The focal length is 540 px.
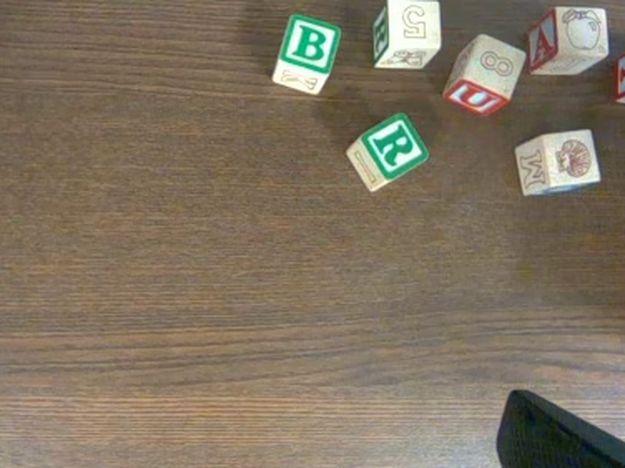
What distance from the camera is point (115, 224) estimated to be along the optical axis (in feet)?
0.992

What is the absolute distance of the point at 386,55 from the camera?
0.327 metres

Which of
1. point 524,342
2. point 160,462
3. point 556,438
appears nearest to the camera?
point 556,438

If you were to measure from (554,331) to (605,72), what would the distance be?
17.0cm

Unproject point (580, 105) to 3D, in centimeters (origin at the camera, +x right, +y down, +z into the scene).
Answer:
(16.8, -8.2, 36.6)

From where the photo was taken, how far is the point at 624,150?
367mm

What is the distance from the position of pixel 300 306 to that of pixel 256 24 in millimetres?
176

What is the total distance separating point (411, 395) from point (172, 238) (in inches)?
6.54

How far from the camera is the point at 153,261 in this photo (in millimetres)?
304

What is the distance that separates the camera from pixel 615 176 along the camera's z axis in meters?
0.364

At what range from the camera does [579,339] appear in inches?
13.60

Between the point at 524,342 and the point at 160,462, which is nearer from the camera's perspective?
the point at 160,462

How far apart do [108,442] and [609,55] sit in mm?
391

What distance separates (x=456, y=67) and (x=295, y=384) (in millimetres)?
213

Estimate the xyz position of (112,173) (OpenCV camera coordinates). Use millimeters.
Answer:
(-118, -36, 306)

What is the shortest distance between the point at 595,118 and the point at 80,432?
0.366 metres

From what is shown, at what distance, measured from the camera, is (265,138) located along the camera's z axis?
32.5 cm

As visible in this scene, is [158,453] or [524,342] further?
[524,342]

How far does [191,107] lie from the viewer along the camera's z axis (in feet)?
1.047

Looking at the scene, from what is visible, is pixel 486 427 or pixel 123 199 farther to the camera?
pixel 486 427

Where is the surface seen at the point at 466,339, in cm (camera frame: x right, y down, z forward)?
(8.9, 6.2, 33.2)

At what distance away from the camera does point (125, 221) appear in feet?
0.996

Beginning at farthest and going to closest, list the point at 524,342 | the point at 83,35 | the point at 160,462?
1. the point at 524,342
2. the point at 83,35
3. the point at 160,462
